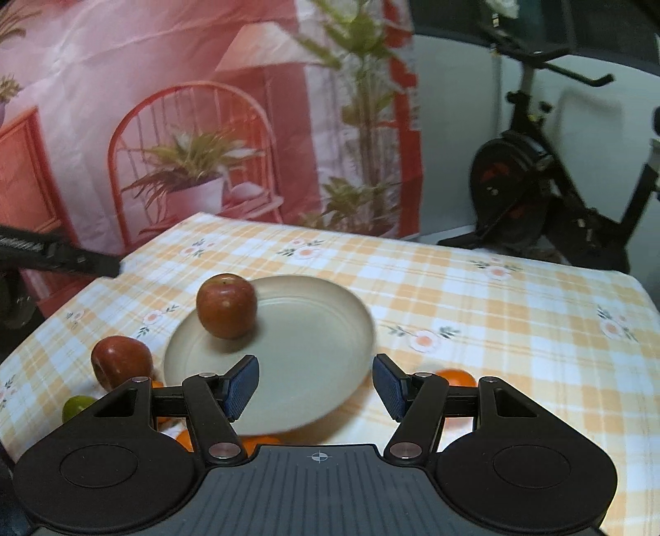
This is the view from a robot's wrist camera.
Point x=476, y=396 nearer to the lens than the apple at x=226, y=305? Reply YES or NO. YES.
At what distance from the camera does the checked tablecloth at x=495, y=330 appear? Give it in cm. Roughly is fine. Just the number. 27
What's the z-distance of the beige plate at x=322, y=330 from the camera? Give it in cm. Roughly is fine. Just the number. 30
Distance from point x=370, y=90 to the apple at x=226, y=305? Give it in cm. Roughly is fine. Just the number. 78
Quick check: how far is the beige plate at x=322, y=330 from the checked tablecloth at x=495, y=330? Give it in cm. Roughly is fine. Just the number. 17
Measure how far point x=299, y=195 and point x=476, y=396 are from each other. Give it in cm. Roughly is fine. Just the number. 79
